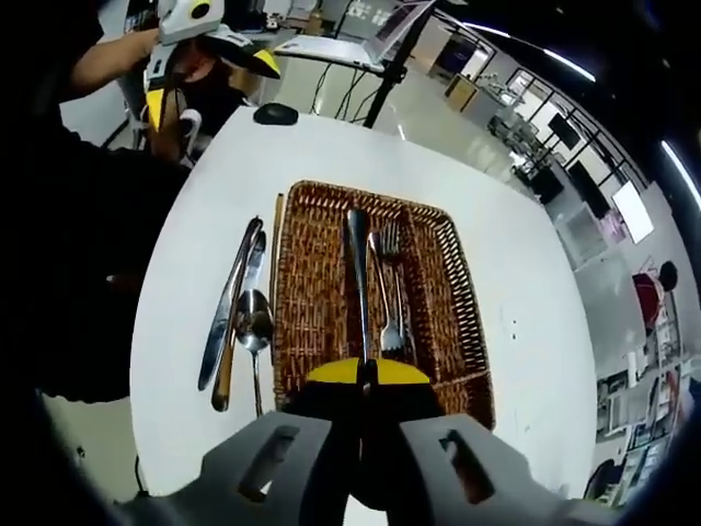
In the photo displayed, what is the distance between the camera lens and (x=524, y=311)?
1.308 feet

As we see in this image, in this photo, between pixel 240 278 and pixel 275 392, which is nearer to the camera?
pixel 275 392

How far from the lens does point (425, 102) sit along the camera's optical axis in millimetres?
3434

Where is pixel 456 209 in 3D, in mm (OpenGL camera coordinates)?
(201, 99, -470)

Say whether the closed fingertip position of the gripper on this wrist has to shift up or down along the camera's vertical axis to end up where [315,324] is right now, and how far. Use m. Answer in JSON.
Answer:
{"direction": "down", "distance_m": 0.023}

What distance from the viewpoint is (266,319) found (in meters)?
0.22

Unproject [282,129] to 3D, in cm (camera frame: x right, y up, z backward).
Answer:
(-17.0, 26.0, -40.8)

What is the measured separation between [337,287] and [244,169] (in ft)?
0.82

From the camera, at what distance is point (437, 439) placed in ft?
0.15

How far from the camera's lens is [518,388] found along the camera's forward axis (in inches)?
11.80

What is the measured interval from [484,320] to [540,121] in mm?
5719

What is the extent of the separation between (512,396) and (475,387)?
13.6cm

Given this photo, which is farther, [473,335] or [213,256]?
[473,335]

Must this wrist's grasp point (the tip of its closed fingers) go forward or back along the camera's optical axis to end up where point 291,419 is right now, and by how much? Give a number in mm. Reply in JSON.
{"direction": "back", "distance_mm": 72}

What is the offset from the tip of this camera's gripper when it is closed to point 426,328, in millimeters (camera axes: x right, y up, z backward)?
(63, -31, -130)

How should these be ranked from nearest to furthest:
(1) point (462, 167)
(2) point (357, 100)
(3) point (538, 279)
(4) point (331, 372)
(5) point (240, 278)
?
(4) point (331, 372)
(5) point (240, 278)
(3) point (538, 279)
(1) point (462, 167)
(2) point (357, 100)

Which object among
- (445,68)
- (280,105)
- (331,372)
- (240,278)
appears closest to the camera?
(331,372)

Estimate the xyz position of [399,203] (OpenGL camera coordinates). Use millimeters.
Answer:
(52, 76, -331)

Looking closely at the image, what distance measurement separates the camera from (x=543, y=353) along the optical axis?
1.199ft

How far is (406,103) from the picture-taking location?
303.4 cm

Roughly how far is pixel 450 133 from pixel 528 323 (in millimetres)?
3415

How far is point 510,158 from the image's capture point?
149.14 inches

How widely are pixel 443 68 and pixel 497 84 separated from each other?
1530 mm

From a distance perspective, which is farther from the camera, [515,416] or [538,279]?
[538,279]

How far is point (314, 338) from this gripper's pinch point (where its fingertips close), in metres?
0.13

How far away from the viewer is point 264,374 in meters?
0.20

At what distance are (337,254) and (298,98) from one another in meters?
2.50
